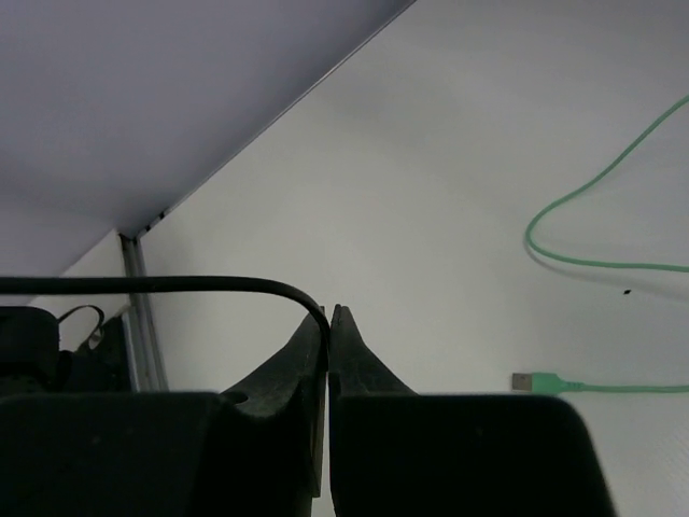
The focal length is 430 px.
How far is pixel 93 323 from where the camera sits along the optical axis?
0.549 meters

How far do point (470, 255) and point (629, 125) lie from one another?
16.2cm

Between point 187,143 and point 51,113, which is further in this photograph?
point 187,143

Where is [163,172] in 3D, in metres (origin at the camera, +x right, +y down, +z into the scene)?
(-0.281, -0.136, 0.647)

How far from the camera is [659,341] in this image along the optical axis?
25.6 centimetres

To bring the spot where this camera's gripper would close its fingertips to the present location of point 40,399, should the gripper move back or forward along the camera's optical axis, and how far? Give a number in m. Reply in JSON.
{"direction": "back", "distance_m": 0.116}

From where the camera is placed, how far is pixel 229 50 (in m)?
0.584

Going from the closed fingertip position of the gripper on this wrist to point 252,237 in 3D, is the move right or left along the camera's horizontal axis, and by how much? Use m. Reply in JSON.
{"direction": "left", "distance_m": 0.104}

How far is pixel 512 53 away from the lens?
1.440ft

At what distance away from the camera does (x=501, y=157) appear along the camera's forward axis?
381 millimetres

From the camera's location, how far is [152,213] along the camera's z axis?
0.663 metres

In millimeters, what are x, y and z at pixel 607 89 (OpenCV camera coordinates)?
(224, -147, 361)

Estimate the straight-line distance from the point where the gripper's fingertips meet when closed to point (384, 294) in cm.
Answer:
22.2

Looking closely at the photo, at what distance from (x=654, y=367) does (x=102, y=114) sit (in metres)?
0.654

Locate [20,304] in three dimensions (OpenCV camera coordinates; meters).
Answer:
(-0.525, 0.069, 0.678)

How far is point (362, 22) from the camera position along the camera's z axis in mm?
638

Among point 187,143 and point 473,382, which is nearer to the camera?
point 473,382

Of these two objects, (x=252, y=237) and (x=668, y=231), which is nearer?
(x=668, y=231)

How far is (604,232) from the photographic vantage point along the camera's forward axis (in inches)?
11.97

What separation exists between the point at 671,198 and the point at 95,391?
0.541 metres

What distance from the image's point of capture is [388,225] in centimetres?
40.5

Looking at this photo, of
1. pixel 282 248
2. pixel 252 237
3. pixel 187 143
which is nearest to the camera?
pixel 282 248

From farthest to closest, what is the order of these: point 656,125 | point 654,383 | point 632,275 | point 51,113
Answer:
point 51,113, point 656,125, point 632,275, point 654,383

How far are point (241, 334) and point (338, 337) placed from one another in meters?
0.336

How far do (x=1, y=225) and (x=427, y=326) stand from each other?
0.619m

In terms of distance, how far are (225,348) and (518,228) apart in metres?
0.296

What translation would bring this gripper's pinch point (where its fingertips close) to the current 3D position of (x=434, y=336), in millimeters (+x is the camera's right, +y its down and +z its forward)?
(73, 38, 178)
